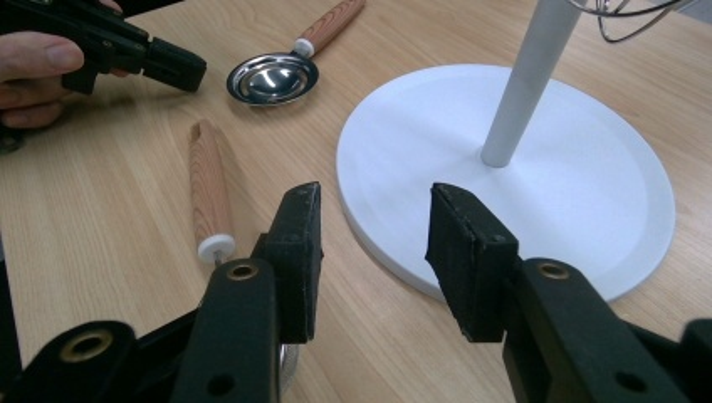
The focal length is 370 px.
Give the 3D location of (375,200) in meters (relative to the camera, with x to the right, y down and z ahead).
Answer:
(0.012, 0.000, 0.220)

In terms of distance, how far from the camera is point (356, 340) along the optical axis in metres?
0.181

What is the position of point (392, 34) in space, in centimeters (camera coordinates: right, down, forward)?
(3.6, -16.3, 35.6)

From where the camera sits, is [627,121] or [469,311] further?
[627,121]

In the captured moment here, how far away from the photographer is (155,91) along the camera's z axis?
1.006 ft

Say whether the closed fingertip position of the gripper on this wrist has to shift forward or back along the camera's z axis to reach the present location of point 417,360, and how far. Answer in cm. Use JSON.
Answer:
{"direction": "forward", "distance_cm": 6.3}

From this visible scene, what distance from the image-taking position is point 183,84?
0.934 ft

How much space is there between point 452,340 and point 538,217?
8.8 cm

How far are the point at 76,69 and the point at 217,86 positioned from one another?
0.322 feet

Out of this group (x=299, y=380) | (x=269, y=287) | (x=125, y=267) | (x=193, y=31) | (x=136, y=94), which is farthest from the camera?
(x=193, y=31)

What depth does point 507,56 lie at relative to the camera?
1.080ft

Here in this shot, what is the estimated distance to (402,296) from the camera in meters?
0.194

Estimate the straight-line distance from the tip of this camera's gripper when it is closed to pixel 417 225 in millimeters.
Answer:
100

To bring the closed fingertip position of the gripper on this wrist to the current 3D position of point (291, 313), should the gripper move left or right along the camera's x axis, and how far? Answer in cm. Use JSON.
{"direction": "left", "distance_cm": 2.2}

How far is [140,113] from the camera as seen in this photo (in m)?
0.290

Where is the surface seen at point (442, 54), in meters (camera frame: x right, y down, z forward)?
(0.080, -0.134, 0.333)

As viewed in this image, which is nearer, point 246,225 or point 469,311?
point 469,311

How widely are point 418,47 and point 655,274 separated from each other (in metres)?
0.254

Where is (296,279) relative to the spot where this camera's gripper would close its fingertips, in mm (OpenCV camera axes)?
(-21, 9, -39)

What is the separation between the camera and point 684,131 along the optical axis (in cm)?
26.6

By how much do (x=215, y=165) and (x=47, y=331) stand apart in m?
0.123

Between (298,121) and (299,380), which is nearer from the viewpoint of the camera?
(299,380)

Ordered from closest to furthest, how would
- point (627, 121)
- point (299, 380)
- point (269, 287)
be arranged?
point (269, 287) → point (299, 380) → point (627, 121)

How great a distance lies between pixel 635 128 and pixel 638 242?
0.118 metres

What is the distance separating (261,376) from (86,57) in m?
0.275

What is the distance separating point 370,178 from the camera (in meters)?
0.230

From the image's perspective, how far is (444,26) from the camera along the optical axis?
1.191 feet
